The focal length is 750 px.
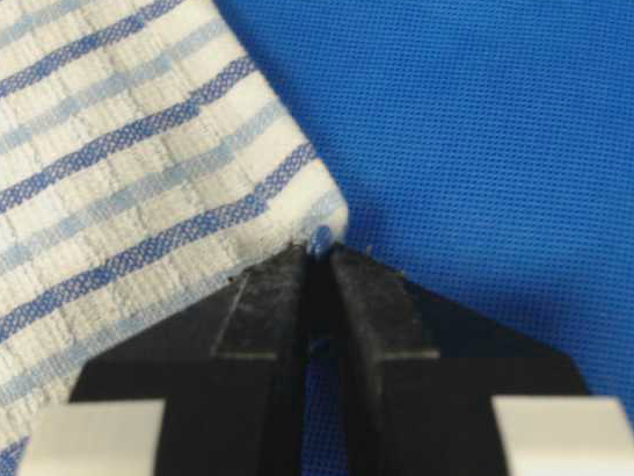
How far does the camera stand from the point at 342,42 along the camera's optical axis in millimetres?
177

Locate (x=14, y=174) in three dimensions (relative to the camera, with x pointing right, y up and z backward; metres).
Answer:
(-0.068, 0.014, -0.168)

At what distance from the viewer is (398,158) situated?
0.554 ft

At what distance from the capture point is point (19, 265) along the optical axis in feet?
0.538

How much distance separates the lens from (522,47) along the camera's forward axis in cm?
17.6

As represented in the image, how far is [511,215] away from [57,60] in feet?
0.358

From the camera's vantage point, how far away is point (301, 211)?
0.166m

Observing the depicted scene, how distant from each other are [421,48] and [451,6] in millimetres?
14

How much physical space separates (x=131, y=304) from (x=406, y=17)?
0.092m

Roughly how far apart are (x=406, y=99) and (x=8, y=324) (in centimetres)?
10.1

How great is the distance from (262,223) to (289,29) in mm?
48

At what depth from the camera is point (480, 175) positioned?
16.8 cm

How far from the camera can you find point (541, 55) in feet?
0.577

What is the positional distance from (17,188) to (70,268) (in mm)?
22

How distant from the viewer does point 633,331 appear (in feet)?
0.521

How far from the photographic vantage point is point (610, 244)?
0.538 ft

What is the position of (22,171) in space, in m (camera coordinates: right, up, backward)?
(-0.066, 0.015, -0.168)

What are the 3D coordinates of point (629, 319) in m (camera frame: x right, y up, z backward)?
(0.066, -0.017, -0.160)
